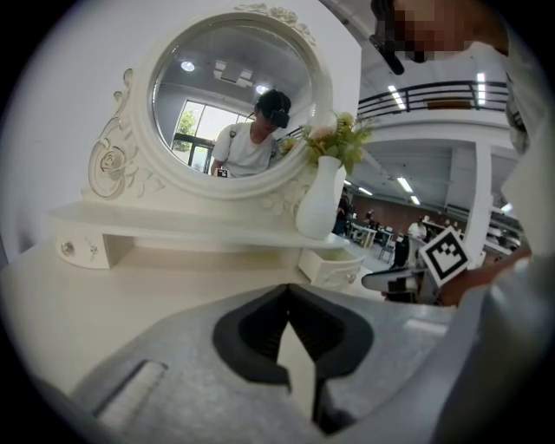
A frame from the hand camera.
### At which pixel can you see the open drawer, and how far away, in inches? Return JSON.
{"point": [333, 264], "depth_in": 11}

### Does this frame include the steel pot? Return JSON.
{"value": false}

